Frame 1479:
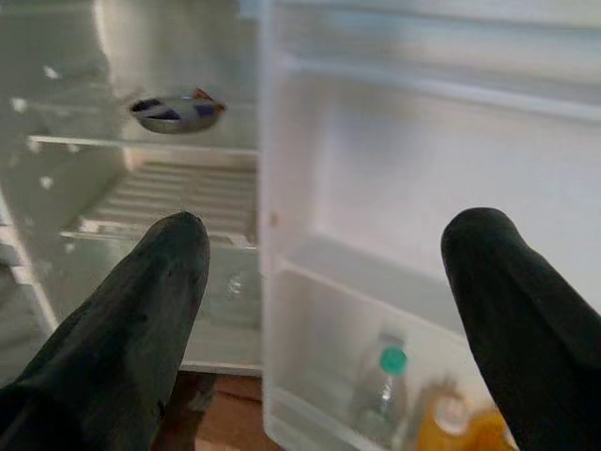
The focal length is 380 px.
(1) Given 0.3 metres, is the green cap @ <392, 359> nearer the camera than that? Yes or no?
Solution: no
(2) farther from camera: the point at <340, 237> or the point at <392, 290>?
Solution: point at <340, 237>
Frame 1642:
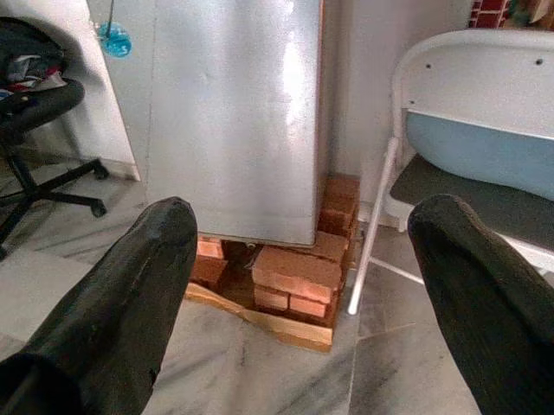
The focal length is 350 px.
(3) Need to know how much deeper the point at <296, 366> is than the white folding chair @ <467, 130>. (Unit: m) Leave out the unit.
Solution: 0.203
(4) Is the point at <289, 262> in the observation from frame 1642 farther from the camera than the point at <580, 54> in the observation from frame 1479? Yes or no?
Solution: yes
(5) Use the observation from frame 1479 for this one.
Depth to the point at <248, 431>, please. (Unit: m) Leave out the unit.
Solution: 0.649
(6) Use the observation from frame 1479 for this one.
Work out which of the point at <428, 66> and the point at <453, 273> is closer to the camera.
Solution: point at <453, 273>
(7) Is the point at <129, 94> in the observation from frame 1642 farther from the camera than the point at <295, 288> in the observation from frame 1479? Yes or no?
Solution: yes
